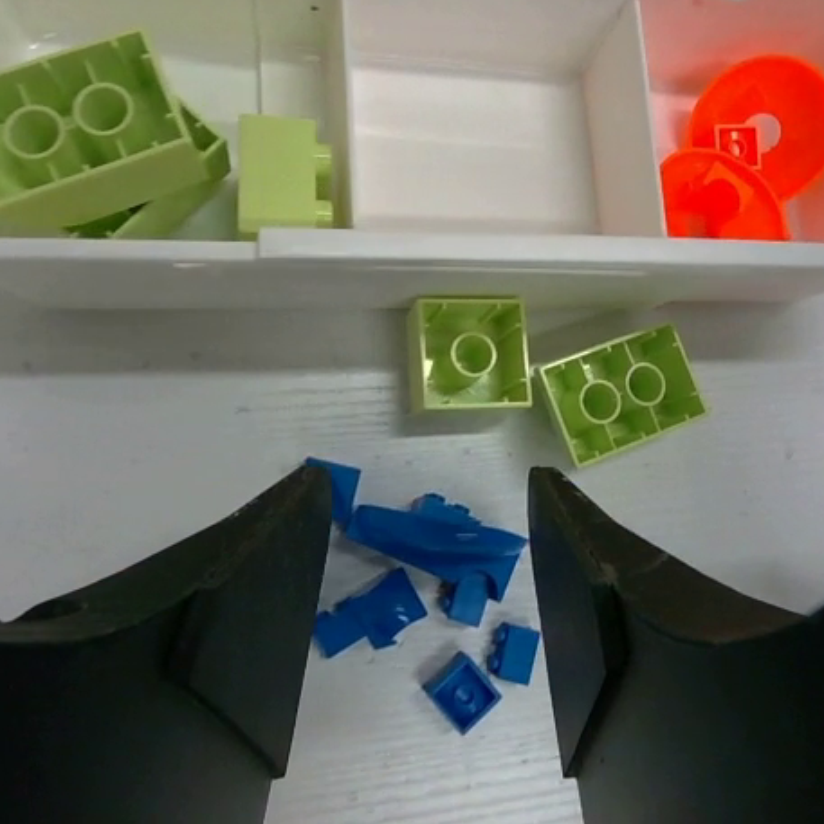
Determine how far the end effector tips are from the green brick at (71,137). (in centimeters) Number only. 11
Given the gripper's current pointing direction, how far ahead of the fingertips is the lime green lego at (628,390) (centimeters)? Number only. 5
How far laterally do the gripper fingers have to travel to be aligned with the lime green lego at (628,390) (centimeters)? right 5
